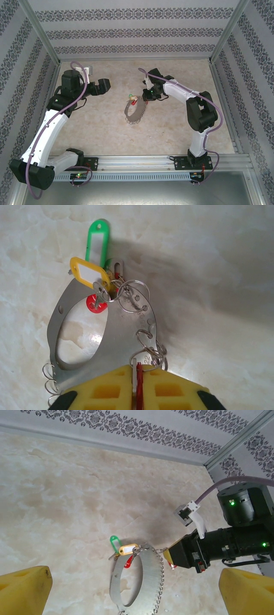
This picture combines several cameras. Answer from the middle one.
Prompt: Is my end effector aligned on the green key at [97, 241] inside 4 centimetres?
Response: no

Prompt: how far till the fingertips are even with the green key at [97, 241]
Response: 9.5 centimetres

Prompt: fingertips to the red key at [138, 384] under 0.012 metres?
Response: no

